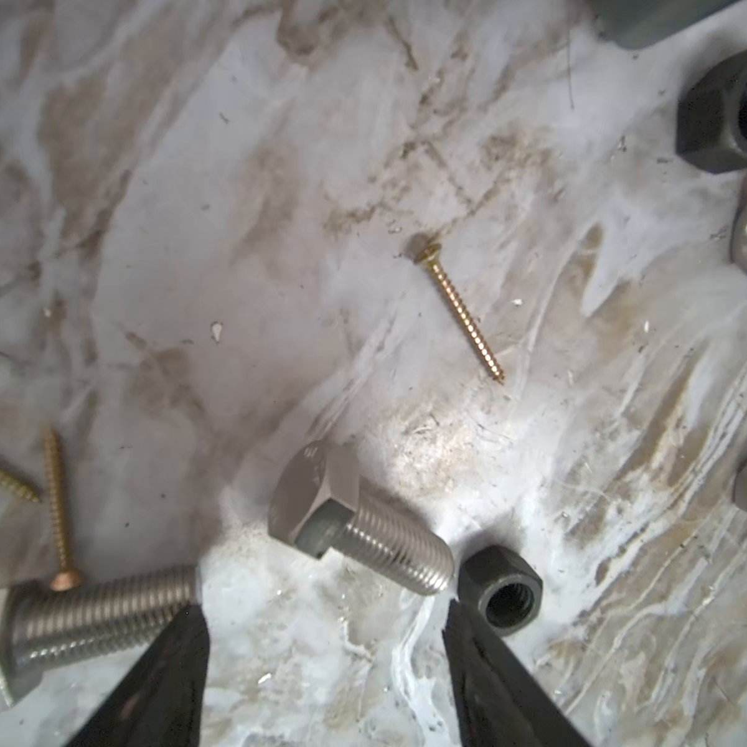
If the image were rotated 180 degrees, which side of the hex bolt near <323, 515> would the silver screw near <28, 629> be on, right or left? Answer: right
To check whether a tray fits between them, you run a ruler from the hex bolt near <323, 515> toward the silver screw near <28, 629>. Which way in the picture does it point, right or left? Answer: left
